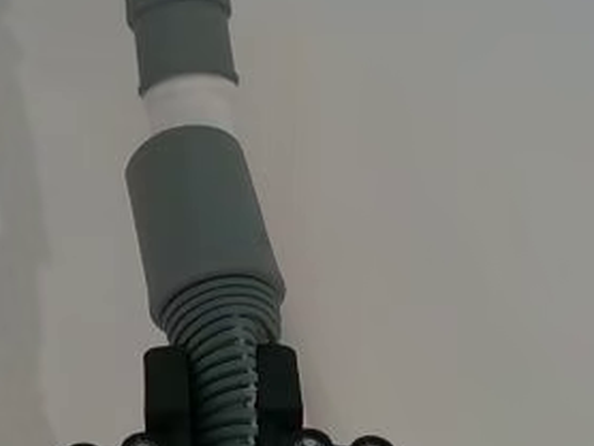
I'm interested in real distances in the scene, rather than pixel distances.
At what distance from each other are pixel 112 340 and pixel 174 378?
17.3 centimetres

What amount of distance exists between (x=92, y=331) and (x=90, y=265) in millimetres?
30

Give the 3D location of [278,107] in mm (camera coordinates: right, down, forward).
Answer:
(-10, -59, 441)

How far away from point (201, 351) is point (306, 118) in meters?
0.287

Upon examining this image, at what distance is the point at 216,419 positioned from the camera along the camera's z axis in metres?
0.160

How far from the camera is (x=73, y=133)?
364mm

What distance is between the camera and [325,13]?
18.07 inches

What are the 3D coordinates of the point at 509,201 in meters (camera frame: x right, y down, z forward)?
(0.106, -0.010, 0.445)

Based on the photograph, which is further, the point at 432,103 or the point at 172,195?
the point at 432,103

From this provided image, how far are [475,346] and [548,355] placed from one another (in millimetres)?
35

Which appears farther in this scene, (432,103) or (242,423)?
(432,103)

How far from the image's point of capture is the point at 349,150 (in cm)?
43.9

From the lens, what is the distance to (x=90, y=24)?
40.6 centimetres

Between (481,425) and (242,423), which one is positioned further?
(481,425)

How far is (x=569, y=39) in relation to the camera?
46.9cm

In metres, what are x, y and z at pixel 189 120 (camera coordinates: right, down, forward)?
(-0.024, -0.023, 0.189)

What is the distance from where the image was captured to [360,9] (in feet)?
1.515

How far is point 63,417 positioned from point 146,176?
14.3 cm

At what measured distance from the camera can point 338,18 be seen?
0.459 m

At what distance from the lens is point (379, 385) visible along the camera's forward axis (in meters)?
0.409

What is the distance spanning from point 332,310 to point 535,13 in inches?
7.79
